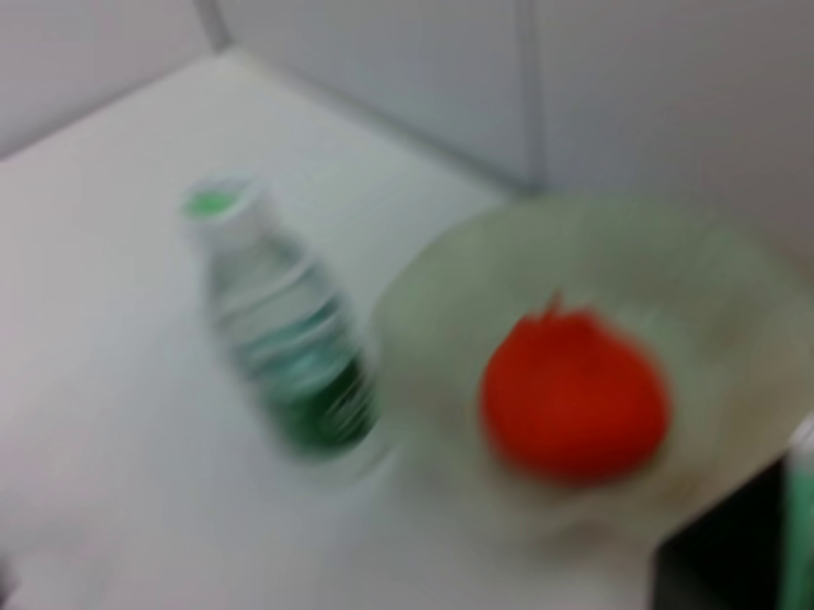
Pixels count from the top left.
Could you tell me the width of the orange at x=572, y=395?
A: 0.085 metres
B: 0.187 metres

A

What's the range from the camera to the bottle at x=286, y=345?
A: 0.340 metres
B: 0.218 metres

A

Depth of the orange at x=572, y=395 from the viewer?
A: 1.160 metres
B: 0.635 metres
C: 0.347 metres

C

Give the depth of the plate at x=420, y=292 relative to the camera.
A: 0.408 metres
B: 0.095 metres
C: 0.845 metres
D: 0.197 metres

A

